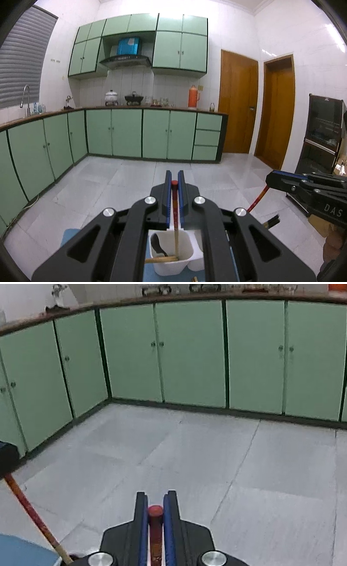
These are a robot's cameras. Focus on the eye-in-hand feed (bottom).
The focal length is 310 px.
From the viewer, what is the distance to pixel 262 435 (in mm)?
1750

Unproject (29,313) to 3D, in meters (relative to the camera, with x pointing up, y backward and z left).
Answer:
(0.883, -2.114, 1.125)

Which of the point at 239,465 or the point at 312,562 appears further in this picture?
the point at 239,465

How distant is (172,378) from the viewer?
81.89 inches

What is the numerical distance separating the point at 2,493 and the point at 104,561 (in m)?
1.613

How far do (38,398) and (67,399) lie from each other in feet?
0.873

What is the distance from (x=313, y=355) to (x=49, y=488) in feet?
5.263

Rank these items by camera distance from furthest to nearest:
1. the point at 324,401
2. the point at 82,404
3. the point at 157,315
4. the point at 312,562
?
the point at 82,404
the point at 157,315
the point at 324,401
the point at 312,562

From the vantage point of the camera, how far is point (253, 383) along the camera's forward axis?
1.849 metres

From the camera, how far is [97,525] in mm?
1182

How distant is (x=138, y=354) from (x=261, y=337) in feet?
2.854

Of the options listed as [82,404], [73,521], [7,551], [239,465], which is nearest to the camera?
[7,551]

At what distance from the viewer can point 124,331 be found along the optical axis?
2067 millimetres

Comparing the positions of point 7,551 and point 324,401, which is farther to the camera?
point 324,401

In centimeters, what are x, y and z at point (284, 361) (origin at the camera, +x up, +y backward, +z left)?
(36.8, -169.8, -65.6)

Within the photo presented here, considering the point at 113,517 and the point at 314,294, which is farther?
the point at 314,294

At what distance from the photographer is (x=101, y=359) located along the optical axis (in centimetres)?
222.6

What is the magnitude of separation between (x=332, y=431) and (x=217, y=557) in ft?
6.256

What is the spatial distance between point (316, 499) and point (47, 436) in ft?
5.099

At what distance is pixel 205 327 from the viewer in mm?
1814

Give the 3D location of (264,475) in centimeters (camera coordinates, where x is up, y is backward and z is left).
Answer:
(-24.0, -140.1, -43.1)

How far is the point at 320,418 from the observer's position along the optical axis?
5.719 feet

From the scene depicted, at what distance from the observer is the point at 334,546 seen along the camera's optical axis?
956 millimetres
